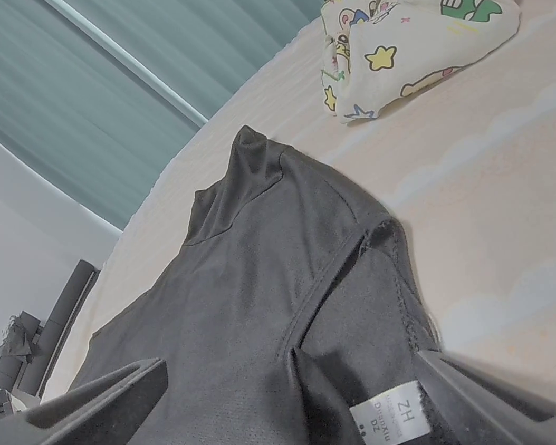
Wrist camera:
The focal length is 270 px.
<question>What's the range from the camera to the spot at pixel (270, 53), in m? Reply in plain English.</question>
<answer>The estimated depth of the spot at pixel (270, 53) from the camera is 1.331 m.</answer>
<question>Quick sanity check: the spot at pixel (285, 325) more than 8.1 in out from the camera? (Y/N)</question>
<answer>N</answer>
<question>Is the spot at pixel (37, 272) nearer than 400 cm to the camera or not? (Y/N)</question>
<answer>Y</answer>
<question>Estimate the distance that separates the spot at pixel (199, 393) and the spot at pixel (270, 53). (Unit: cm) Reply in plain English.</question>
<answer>A straight line from the spot at pixel (199, 393) to the spot at pixel (270, 53) would be 155.5 cm long.</answer>
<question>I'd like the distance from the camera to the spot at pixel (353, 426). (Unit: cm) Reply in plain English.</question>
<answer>Looking through the camera, the spot at pixel (353, 426) is about 8.3 cm away.</answer>
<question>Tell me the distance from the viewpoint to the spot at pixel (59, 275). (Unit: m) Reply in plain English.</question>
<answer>Along the camera's viewing axis, the spot at pixel (59, 275) is 1.958 m out.</answer>
